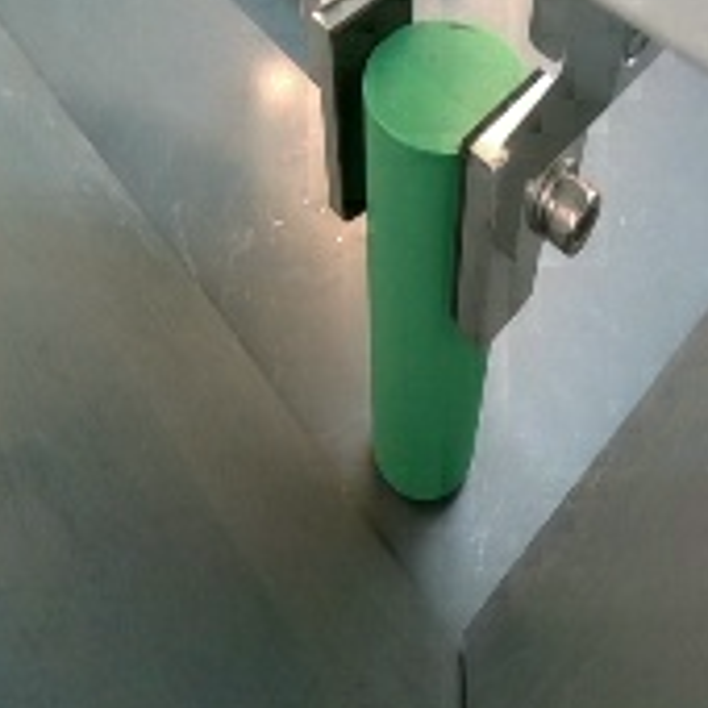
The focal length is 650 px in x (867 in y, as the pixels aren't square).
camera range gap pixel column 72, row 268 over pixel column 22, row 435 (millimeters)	52
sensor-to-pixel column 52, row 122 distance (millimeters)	246
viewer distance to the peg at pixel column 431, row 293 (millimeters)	148
